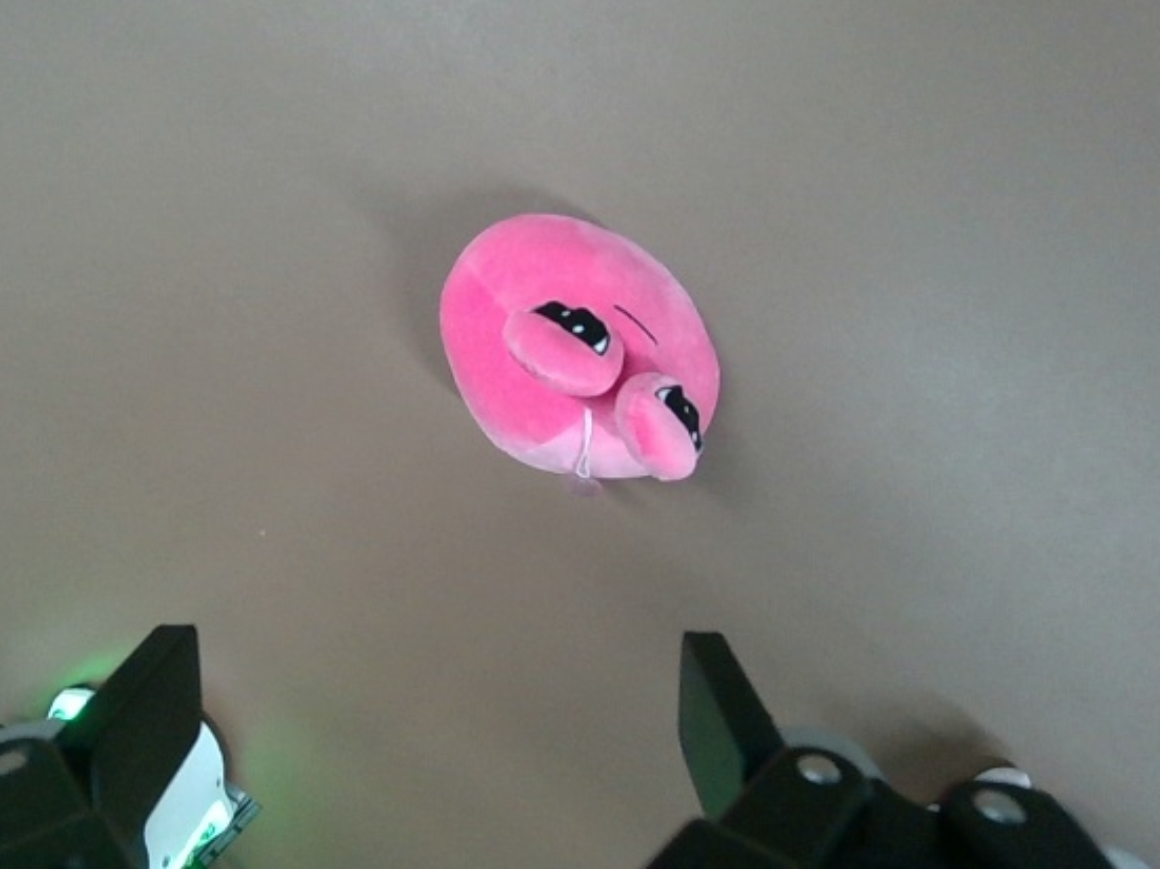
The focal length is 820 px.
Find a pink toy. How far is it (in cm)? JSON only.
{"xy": [580, 346], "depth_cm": 40.5}
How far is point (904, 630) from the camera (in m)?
0.611
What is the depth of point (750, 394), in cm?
58.5
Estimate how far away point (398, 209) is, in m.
0.584
